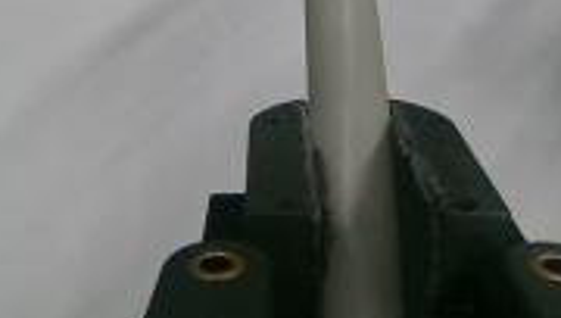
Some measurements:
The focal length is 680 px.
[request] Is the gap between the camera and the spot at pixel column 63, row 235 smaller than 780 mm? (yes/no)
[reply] Yes.
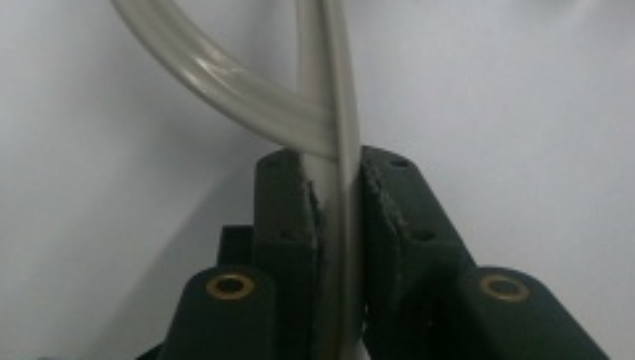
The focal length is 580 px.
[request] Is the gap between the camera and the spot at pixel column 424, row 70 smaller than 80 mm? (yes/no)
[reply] No.
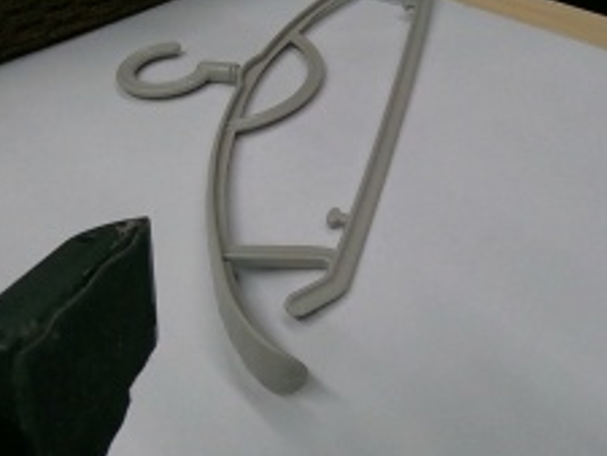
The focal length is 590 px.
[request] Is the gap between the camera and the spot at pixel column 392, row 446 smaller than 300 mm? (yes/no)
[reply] Yes.
